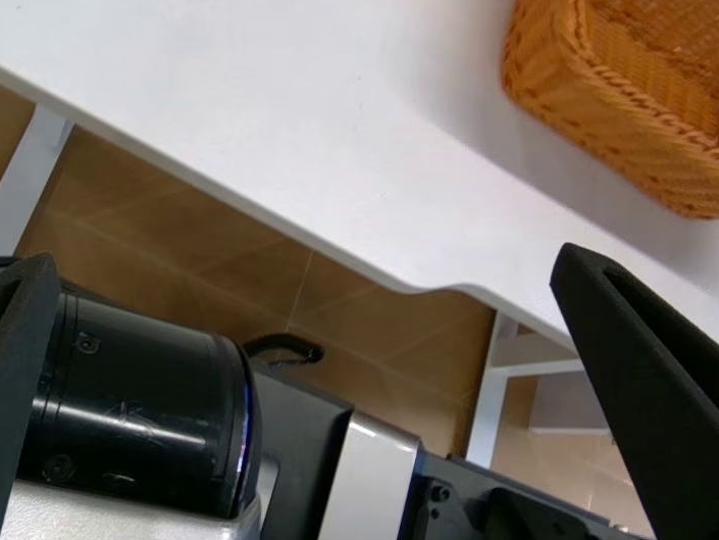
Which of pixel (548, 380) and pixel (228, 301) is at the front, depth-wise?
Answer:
pixel (228, 301)
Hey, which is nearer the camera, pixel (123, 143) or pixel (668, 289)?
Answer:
pixel (123, 143)
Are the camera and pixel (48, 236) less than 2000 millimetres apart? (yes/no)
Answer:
yes
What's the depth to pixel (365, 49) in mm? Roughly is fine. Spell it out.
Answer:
four hundred forty-one millimetres
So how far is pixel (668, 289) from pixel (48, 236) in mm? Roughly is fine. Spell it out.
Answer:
seven hundred ninety-seven millimetres
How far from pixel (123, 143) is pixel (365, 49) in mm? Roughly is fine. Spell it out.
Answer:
one hundred seventy-seven millimetres
